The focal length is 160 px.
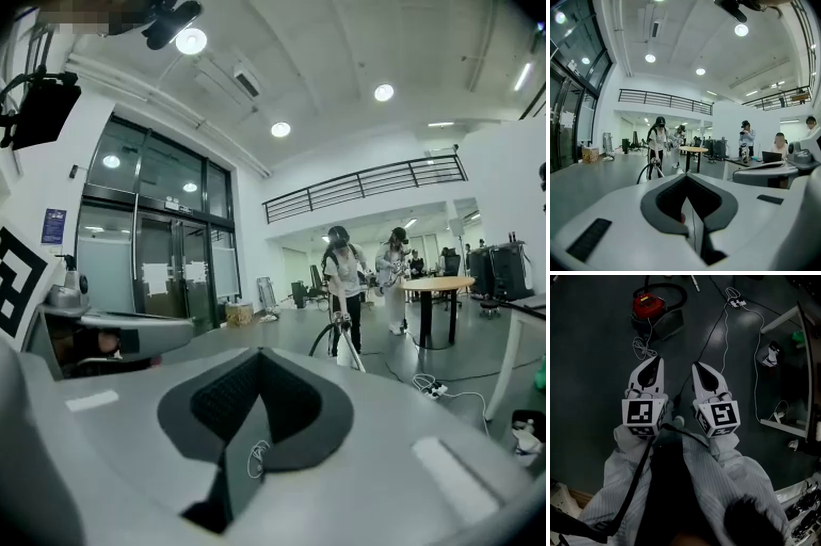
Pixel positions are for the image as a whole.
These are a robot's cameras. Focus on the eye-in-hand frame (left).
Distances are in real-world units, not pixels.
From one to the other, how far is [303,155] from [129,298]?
5.971 m

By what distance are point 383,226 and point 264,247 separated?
13.756 ft

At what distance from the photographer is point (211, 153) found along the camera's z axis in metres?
3.469

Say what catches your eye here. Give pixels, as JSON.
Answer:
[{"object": "hose", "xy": [320, 335]}, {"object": "round table", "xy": [440, 287]}]

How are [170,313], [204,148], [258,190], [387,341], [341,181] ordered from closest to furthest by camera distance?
[387,341], [170,313], [204,148], [341,181], [258,190]

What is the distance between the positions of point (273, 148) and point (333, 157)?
197.4 centimetres

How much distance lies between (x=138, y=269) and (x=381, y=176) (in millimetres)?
5922

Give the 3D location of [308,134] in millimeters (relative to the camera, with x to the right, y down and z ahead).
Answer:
(1125, -4295, 4011)

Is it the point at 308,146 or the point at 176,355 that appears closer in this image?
the point at 176,355

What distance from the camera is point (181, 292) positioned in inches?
113.09

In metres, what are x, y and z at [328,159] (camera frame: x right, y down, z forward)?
(1.736, -3.429, 4.167)

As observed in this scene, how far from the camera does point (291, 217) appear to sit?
473.3 cm

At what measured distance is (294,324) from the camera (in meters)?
3.353

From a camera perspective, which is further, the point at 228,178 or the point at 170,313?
the point at 228,178

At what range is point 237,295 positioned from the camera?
14.023 feet

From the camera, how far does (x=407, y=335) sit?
1.907m

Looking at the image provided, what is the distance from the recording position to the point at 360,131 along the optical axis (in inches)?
139.04

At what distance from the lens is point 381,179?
3526 mm
